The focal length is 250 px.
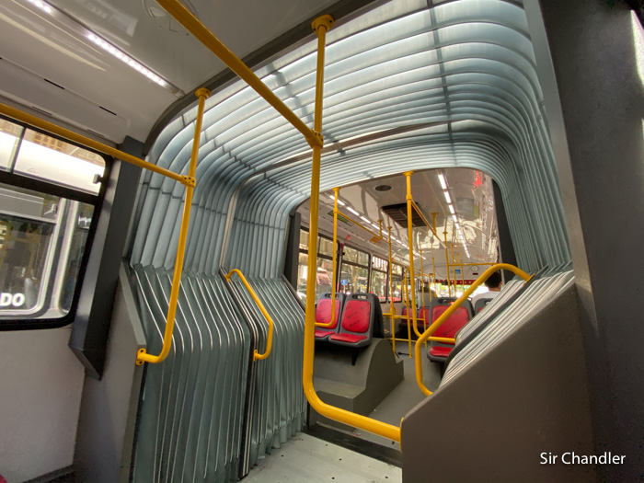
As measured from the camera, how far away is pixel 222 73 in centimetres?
155

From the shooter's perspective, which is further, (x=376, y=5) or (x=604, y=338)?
(x=376, y=5)

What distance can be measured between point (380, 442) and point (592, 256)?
271 centimetres

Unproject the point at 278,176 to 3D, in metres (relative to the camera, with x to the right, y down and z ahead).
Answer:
(-0.51, -0.77, 2.98)

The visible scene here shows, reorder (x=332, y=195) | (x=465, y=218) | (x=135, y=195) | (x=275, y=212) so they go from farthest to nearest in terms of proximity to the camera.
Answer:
(x=465, y=218) > (x=332, y=195) > (x=275, y=212) > (x=135, y=195)

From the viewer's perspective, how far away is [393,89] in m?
1.77

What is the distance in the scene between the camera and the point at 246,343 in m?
2.31

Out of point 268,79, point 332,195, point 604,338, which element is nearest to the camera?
point 604,338

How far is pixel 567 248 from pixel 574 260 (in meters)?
0.63

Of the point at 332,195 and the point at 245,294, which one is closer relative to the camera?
the point at 245,294

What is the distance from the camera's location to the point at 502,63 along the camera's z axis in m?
1.44

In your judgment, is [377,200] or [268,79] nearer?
[268,79]

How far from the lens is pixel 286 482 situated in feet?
6.29

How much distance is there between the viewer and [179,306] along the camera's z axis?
2.20 metres

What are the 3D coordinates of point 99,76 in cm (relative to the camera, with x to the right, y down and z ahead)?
(-136, -101, 154)

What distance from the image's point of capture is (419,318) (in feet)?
21.8

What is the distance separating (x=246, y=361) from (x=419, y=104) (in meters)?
2.54

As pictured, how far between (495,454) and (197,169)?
2.79 meters

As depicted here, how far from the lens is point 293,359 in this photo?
2.81m

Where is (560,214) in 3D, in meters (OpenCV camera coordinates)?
(1.04, -0.12, 1.10)

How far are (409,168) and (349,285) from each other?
5.68m

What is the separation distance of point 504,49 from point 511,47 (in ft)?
0.31

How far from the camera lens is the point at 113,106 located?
1732 mm
